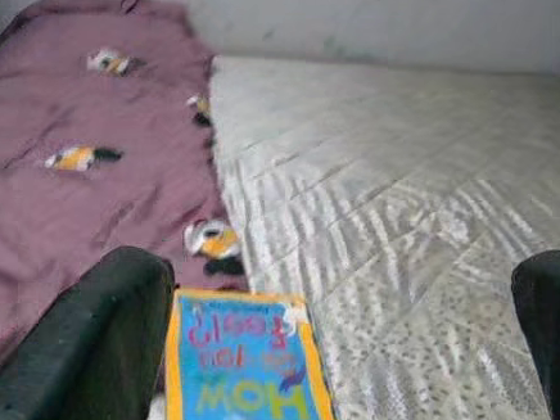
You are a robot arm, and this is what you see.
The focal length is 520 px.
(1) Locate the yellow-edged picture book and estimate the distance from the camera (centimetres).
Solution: (238,369), 49.8 centimeters
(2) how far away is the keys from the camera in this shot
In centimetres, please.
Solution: no keys in this image
